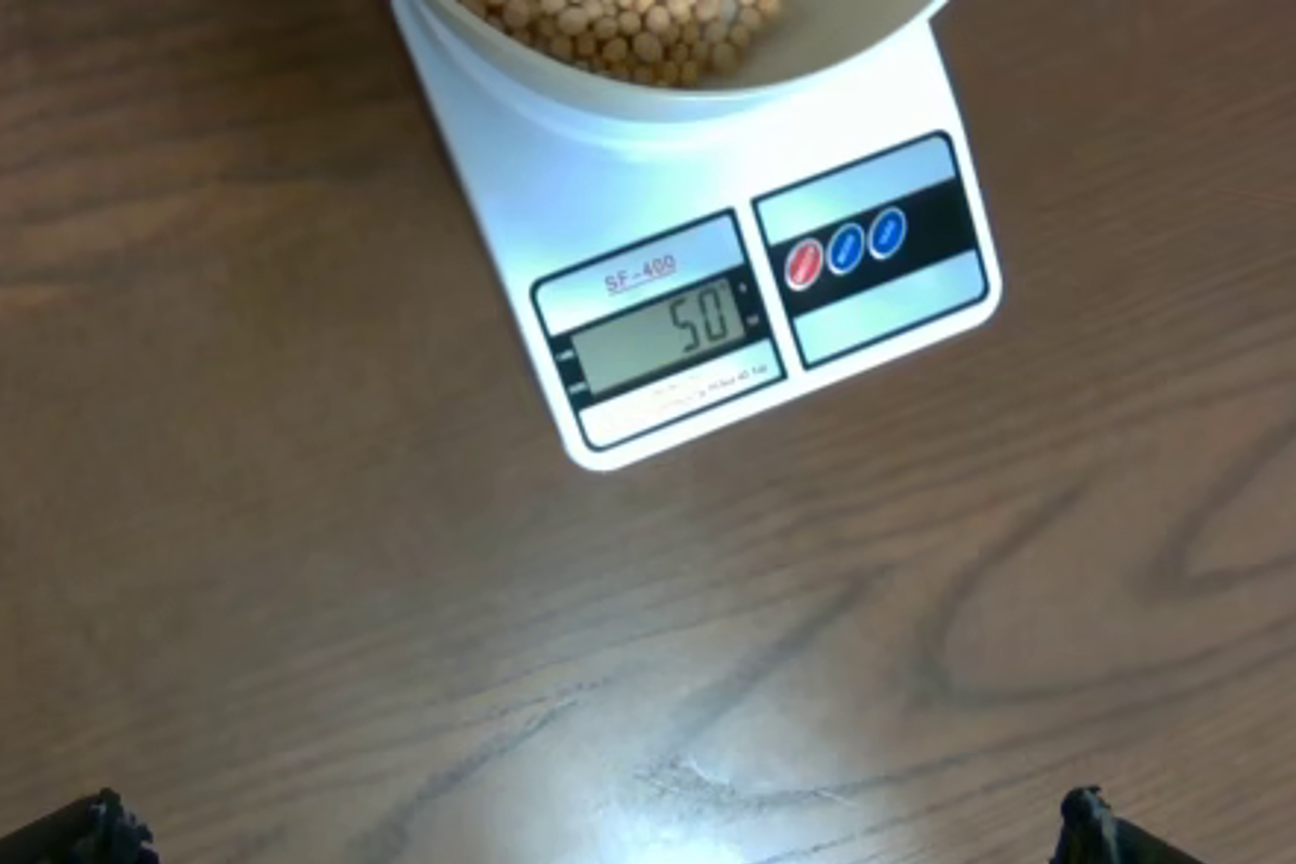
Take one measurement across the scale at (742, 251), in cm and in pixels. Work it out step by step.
Actual size ≈ 15.0 cm
Opposite edges: (487, 242), (942, 65)
Size in the image = √((942 - 487)² + (242 - 65)²) = 488 px
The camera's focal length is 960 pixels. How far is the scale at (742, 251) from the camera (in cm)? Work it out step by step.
Depth = focal length × actual size / size in the image = 960 × 15.0 / 488 = 29.5 cm
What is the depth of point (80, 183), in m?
0.28
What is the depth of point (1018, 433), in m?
0.33
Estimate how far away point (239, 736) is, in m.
0.30
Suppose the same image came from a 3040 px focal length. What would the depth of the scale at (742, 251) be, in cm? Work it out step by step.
Depth = focal length × actual size / size in the image = 3040 × 15.0 / 488 = 93.4 cm
